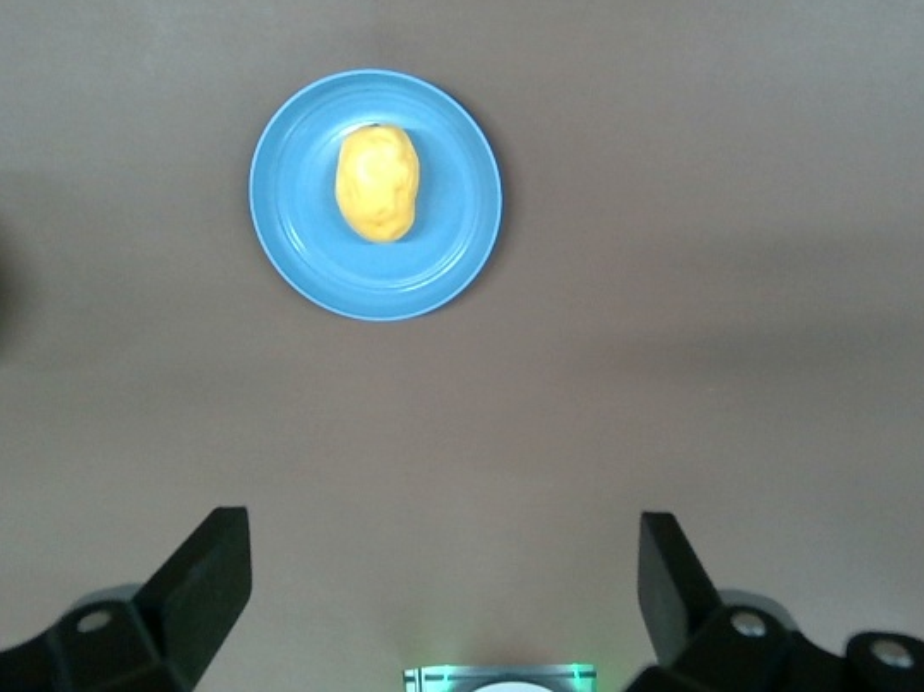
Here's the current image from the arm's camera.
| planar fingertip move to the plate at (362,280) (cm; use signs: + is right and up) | -10, +2 |
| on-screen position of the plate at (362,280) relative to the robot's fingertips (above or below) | above |
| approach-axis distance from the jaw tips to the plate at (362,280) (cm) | 40 |
